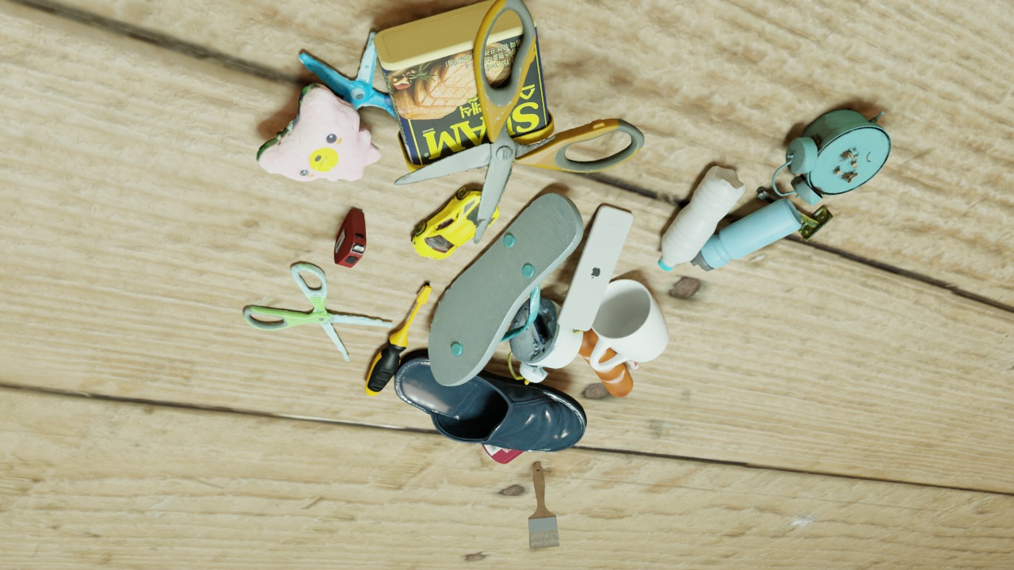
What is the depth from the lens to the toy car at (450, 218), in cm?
76.7
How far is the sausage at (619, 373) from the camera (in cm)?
97.1
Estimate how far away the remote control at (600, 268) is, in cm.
82.3
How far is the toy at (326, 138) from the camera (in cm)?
64.4
